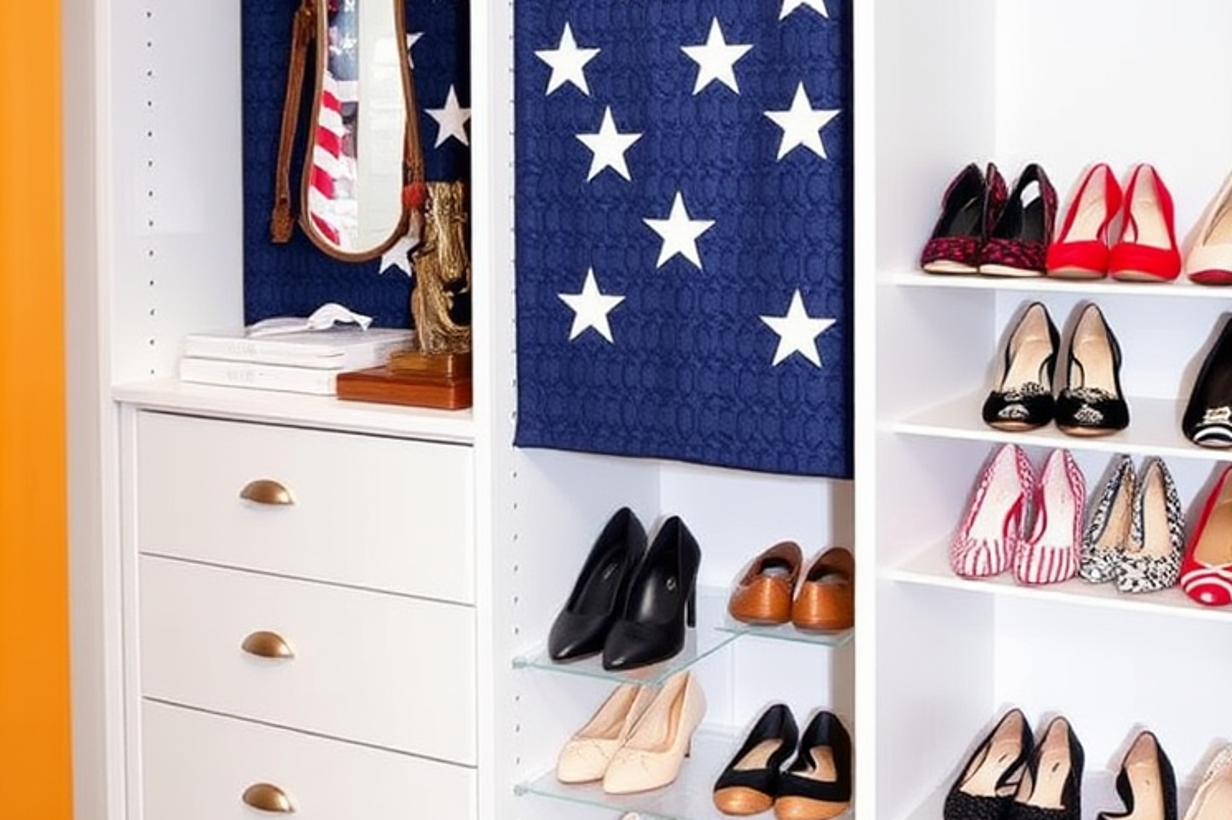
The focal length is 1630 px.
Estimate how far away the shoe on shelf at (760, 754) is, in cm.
218.0
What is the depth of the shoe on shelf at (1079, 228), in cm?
214.8
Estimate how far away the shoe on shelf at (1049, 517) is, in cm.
211.7
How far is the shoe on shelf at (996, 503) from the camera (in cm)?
213.5
